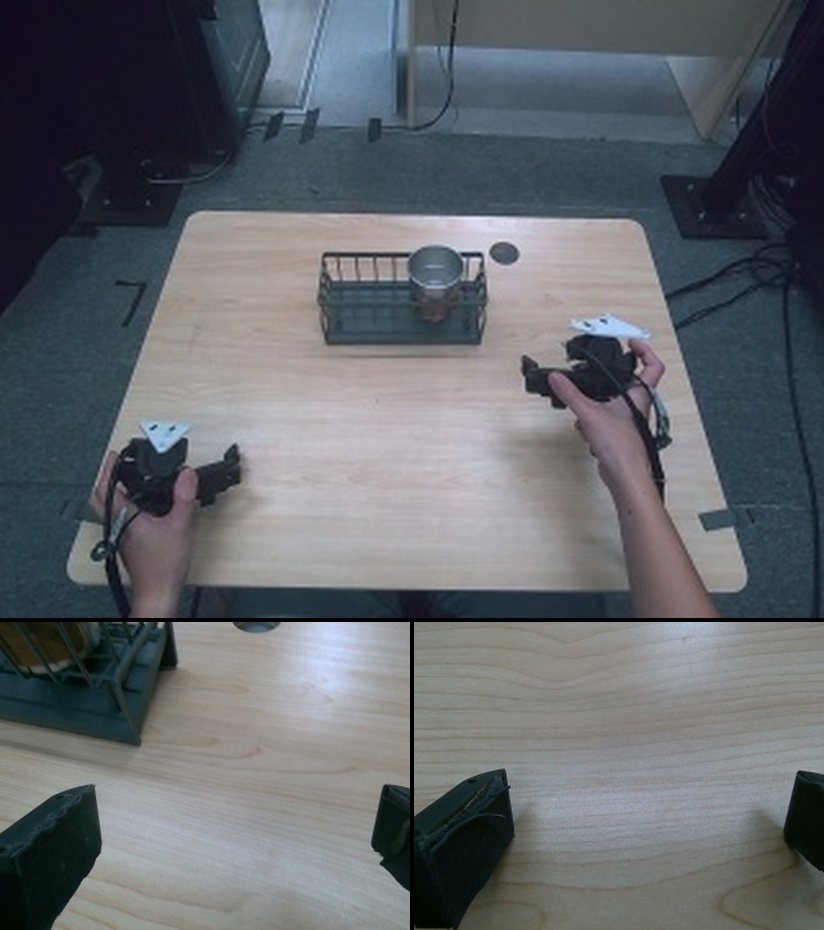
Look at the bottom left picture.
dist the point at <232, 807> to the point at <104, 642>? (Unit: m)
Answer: Roughly 0.157m
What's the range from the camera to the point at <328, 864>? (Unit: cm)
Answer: Roughly 15.7cm
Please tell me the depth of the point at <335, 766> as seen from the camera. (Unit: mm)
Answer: Roughly 189mm
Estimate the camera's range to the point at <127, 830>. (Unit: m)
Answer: Roughly 0.178m
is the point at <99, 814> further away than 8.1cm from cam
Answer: Yes
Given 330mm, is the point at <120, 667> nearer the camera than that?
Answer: Yes
